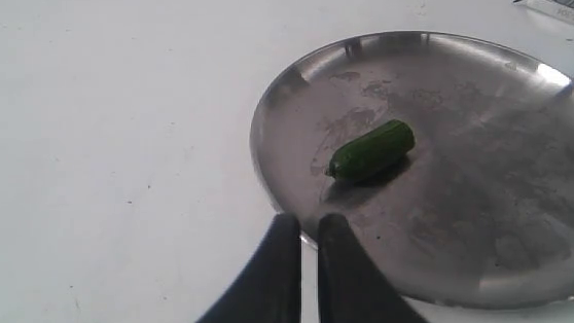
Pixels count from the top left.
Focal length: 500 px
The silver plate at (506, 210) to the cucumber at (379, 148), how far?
Around 8.3 cm
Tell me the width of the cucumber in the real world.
Around 2.5 cm
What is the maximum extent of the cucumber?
Around 6.3 cm
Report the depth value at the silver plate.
Around 30.5 cm
